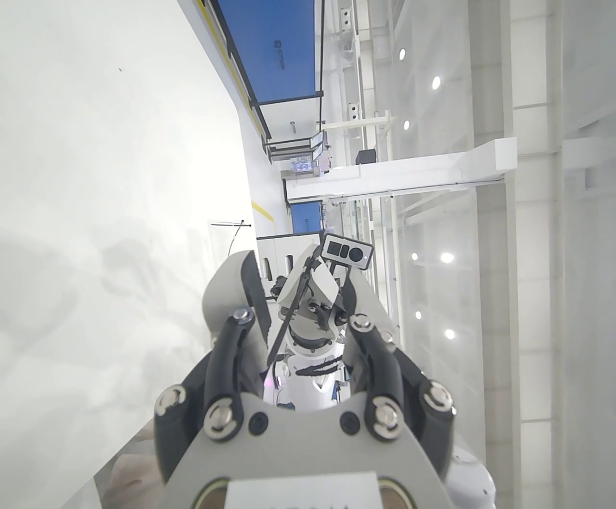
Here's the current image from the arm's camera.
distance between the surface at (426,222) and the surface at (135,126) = 4.89 metres.
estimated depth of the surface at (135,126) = 0.24 metres.
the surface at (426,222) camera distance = 4.29 metres.
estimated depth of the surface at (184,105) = 0.34 metres.
